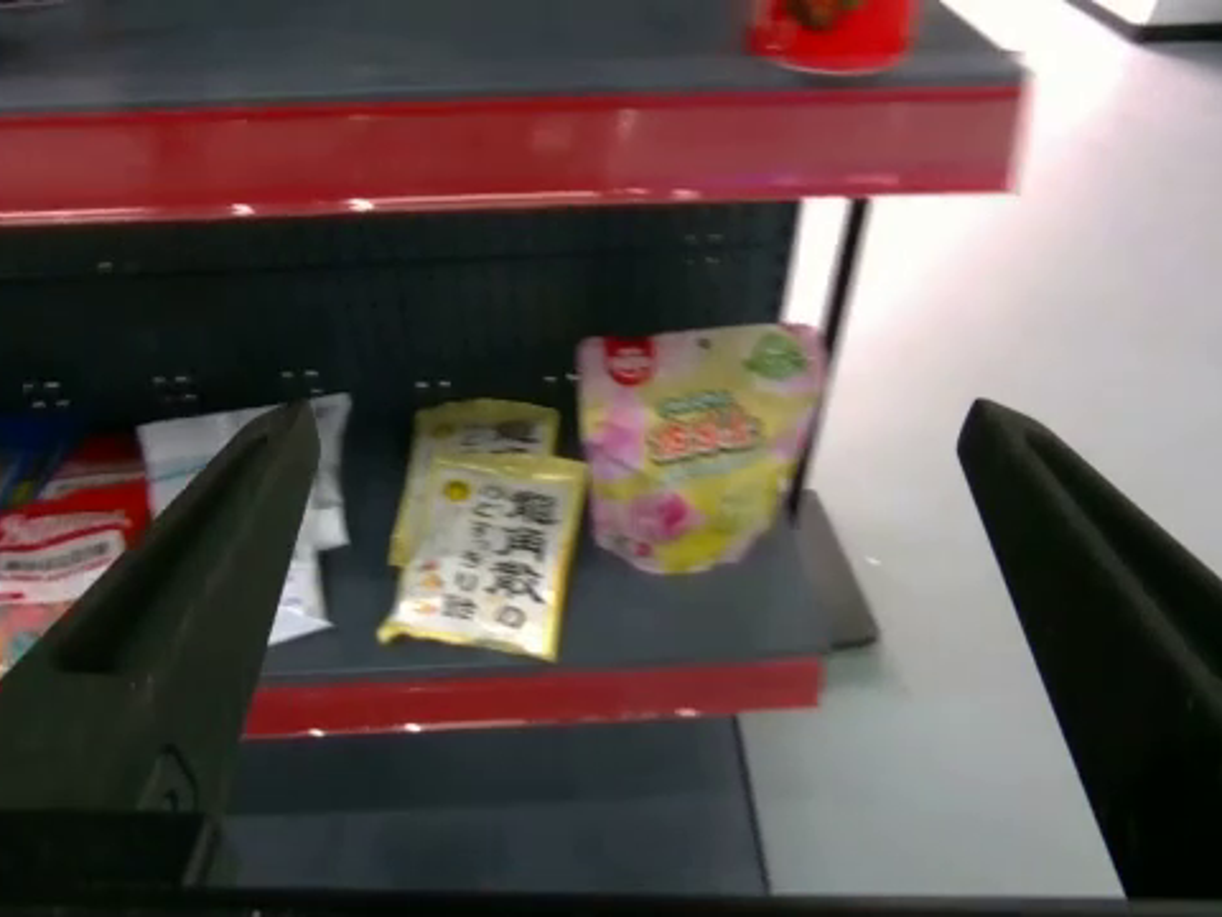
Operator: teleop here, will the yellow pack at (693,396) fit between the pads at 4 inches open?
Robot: No
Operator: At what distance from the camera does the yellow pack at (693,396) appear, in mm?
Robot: 589 millimeters
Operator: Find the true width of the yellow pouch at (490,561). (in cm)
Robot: 12 centimeters
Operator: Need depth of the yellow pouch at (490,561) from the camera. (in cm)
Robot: 66 centimeters
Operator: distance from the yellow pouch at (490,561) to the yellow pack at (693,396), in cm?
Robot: 21 centimeters
